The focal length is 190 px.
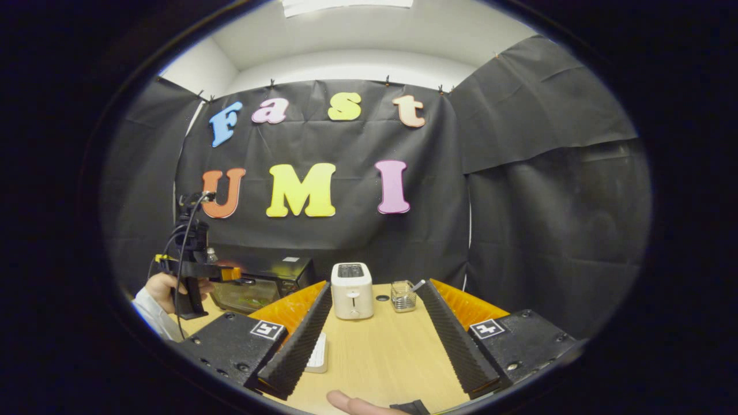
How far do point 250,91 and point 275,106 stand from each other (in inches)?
12.11

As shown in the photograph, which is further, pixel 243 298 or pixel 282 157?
pixel 282 157

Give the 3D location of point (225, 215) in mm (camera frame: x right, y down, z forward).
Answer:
(-778, 21, 777)

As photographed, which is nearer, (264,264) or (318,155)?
(264,264)

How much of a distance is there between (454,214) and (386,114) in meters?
0.77

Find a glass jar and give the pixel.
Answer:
[402,295]

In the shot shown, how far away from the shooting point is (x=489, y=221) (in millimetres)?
807

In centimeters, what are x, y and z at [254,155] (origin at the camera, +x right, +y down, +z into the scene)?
(-64.3, -35.6, 84.2)

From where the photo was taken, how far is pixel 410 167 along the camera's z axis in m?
0.94

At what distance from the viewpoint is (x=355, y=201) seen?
0.91m

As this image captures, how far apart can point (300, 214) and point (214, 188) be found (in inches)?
21.67

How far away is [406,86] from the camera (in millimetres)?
1008

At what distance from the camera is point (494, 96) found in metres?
0.62

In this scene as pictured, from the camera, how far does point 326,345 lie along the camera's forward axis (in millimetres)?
344

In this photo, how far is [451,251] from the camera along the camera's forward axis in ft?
3.12

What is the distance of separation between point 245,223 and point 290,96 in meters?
0.93

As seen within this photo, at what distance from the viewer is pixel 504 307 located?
1.946 ft
